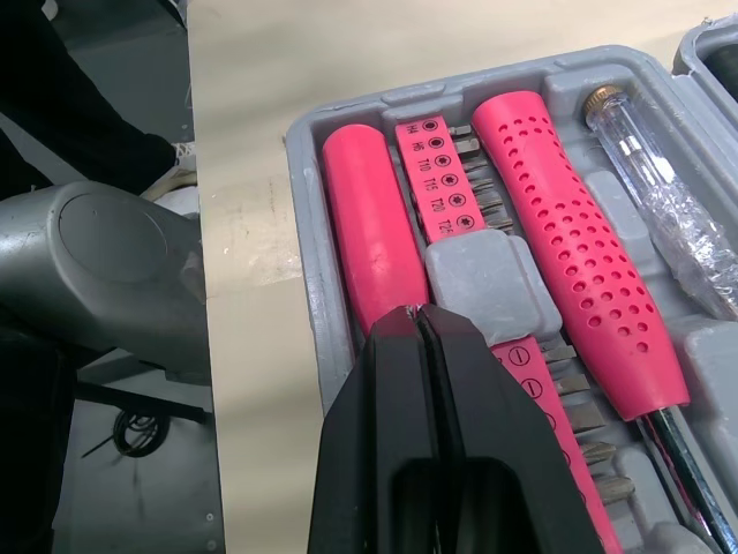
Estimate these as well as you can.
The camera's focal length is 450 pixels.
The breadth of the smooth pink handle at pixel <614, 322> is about two centimetres.
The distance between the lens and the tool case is thirteen centimetres.
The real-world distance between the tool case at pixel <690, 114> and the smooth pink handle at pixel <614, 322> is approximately seven centimetres.
